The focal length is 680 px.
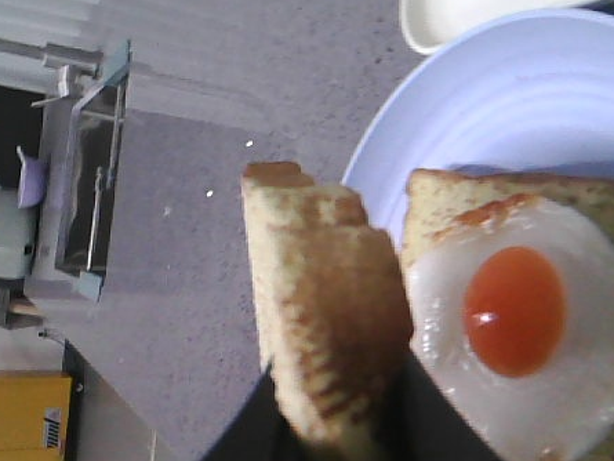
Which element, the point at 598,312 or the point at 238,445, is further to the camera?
the point at 598,312

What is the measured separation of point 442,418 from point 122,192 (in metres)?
0.870

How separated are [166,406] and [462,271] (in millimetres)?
452

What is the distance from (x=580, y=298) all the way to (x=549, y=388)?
1.06 inches

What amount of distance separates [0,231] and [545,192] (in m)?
1.770

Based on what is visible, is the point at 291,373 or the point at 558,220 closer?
the point at 291,373

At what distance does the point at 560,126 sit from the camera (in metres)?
0.239

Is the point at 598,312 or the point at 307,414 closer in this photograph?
the point at 307,414

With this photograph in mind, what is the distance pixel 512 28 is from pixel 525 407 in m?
0.125

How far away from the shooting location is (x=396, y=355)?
0.090m

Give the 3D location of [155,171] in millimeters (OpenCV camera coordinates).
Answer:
(-170, -66, 768)

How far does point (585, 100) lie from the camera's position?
0.741ft

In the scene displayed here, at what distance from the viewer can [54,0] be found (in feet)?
3.978

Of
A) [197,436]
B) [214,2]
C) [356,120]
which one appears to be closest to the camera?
[356,120]

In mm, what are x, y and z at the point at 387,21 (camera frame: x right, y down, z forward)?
(42, -111, 357)

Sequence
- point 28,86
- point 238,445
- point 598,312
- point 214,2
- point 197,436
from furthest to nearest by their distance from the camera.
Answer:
point 28,86
point 214,2
point 197,436
point 598,312
point 238,445

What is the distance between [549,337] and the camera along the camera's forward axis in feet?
0.618

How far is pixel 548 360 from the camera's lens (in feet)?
0.622

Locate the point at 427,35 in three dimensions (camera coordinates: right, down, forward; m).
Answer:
(0.055, -0.090, 0.310)

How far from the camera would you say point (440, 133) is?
283 mm

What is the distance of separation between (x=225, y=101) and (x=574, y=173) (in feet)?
1.271

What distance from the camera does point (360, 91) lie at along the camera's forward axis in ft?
1.218

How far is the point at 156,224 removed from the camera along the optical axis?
0.731 metres
